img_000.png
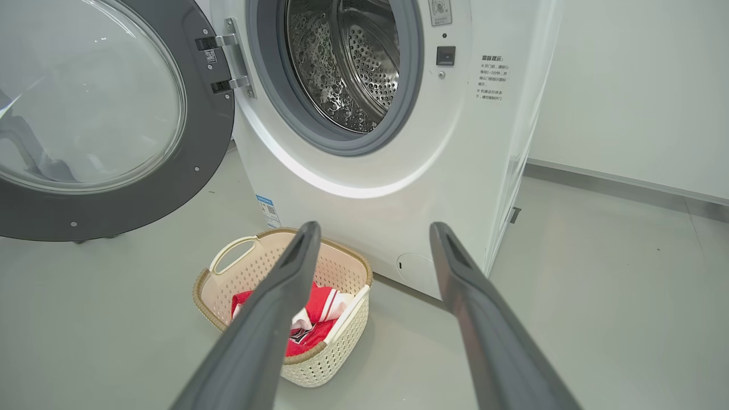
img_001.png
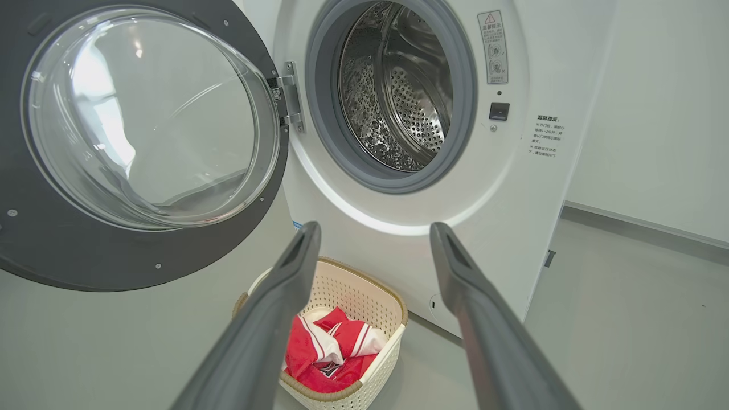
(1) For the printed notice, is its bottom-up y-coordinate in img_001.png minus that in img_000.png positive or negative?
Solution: negative
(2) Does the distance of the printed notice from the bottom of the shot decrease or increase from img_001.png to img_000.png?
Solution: increase
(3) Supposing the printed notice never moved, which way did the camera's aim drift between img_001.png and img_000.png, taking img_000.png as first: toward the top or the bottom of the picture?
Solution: the top
